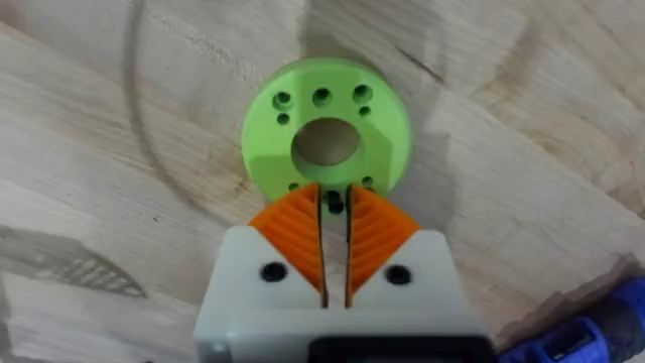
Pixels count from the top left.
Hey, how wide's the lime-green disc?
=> 0.082 m
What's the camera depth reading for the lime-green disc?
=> 0.179 m
